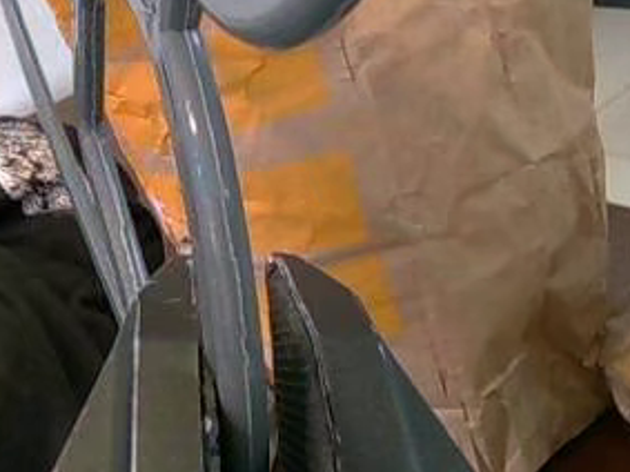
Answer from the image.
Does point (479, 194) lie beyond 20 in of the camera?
No.

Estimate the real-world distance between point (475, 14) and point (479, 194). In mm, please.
63 mm.

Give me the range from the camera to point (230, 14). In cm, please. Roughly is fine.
6 cm.

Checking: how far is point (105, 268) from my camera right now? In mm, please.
165 mm.

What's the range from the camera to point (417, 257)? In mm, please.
320 mm.

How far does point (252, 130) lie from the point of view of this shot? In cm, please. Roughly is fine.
29 cm.

